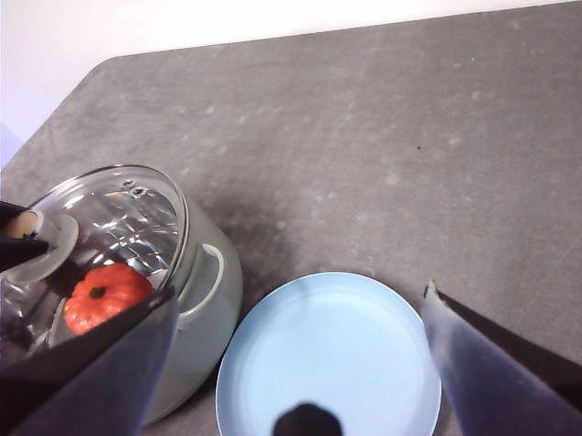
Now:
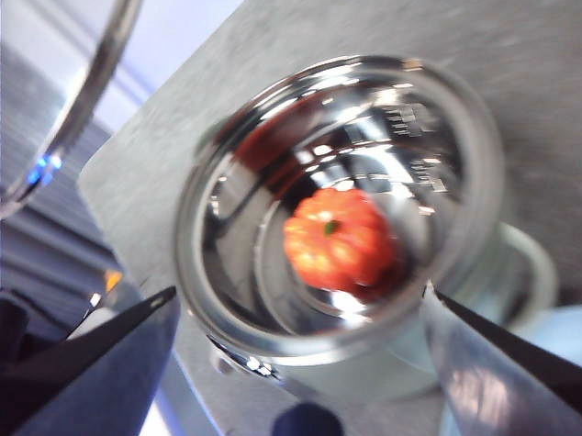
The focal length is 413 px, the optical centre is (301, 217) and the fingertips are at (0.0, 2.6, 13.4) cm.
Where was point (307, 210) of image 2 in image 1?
[80, 289]
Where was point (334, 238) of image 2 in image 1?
[102, 299]
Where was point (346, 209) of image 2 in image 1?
[109, 277]
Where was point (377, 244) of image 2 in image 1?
[136, 292]
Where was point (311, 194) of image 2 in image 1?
[83, 278]
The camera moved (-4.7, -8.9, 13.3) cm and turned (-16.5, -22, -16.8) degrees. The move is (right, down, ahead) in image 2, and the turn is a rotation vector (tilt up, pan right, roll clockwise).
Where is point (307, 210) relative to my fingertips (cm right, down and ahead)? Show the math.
Match in image 1: (80, 289)
Lens distortion: small
Without the rotation = (80, 289) rotated by (16.5, 22, 16.8) degrees = (261, 130)
Shift in y = 130 − 210 = -80 px
Pixels from centre = 130 − 217 = -87 px
Depth = (focal length × move down − pixels from centre × move ahead) / shift = (413 × (-8.9) − (-87) × 13.3) / (-80) = (-3675.7 − (-1157.1)) / (-80) = -2518.6 / (-80) = 31.5 cm
Right of the camera = (x − centre x) × depth / focal length = (307 − 301) × 31.5 / 413 = 0.5 cm
Down from the camera = (y − centre y) × depth / focal length = (210 − 217) × 31.5 / 413 = -0.5 cm
From the fingertips = (right, down, depth) − fingertips = (0.5, -0.5, 31.5) − (0.0, 2.6, 13.4) = (0.5, -3.1, 18.1) cm
Would closing now pinch that exact spot? no
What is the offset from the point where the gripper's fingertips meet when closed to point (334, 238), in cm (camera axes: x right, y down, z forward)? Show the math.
Match in image 1: (102, 299)
Lens distortion: small
Without the rotation = (102, 299) rotated by (16.5, 22, 16.8) degrees = (276, 144)
Shift in y = 144 − 238 = -94 px
Pixels from centre = 144 − 217 = -73 px
Depth = (focal length × move down − pixels from centre × move ahead) / shift = (413 × (-8.9) − (-73) × 13.3) / (-94) = (-3675.7 − (-970.9)) / (-94) = -2704.8 / (-94) = 28.8 cm
Right of the camera = (x − centre x) × depth / focal length = (334 − 301) × 28.8 / 413 = 2.3 cm
Down from the camera = (y − centre y) × depth / focal length = (238 − 217) × 28.8 / 413 = 1.5 cm
From the fingertips = (right, down, depth) − fingertips = (2.3, 1.5, 28.8) − (0.0, 2.6, 13.4) = (2.3, -1.1, 15.4) cm
Would closing now pinch that exact spot? no
